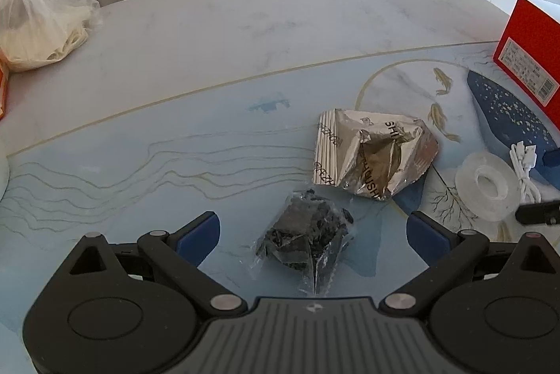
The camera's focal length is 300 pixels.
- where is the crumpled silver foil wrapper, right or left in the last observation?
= right
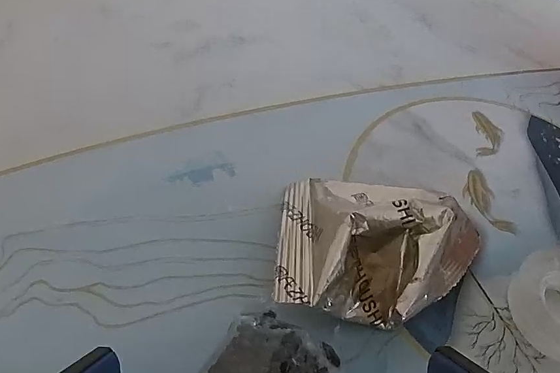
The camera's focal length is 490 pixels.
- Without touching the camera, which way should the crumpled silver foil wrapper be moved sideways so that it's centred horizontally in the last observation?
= left
